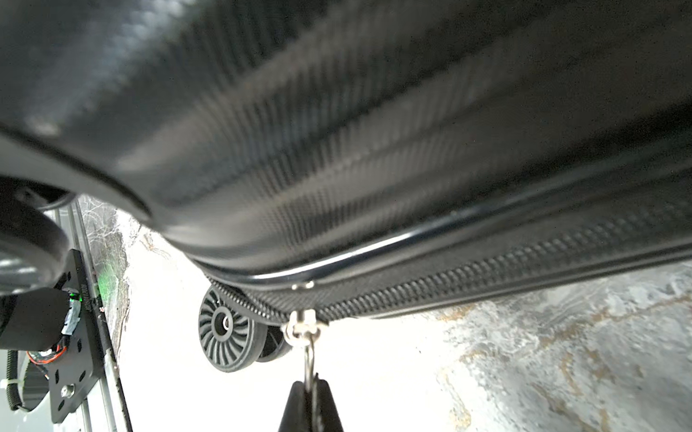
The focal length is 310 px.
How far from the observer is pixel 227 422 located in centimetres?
20.6

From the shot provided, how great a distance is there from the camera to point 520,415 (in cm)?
14.3

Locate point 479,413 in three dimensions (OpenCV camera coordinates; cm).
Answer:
(6.1, 8.5, 15.0)

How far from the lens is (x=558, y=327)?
150mm

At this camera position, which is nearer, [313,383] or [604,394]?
[313,383]

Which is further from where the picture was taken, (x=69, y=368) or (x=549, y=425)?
(x=69, y=368)

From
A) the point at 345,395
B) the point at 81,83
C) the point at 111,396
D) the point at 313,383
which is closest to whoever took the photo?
the point at 81,83

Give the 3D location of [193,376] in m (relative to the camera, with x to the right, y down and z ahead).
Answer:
(-0.120, 0.117, 0.233)

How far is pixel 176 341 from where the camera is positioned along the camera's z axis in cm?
25.3

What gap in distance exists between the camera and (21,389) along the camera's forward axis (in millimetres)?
305

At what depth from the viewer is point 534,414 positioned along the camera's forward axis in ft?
0.47

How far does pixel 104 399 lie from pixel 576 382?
1.171 ft

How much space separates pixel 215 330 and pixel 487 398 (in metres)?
0.16

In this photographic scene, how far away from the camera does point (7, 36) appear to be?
0.140 ft

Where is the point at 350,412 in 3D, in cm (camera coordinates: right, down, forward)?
(0.2, 10.2, 17.4)

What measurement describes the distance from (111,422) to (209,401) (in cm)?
12.1

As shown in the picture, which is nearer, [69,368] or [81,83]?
[81,83]

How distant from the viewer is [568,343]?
146mm

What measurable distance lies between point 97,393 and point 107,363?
26 millimetres

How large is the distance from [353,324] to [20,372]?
38.8cm

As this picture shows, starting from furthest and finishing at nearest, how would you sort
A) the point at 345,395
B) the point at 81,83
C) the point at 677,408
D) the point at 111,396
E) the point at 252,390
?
the point at 111,396
the point at 252,390
the point at 345,395
the point at 677,408
the point at 81,83

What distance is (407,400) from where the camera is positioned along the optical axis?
16.4 cm

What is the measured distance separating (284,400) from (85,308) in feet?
0.92
